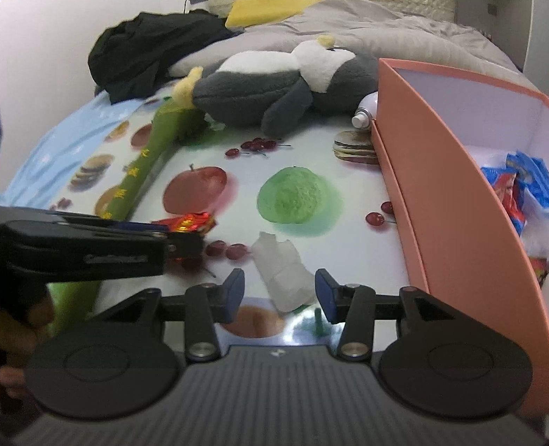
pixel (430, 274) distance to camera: 15.1 cm.
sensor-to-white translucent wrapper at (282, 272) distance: 19.3 cm.
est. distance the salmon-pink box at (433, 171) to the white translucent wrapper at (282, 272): 13.1 cm.
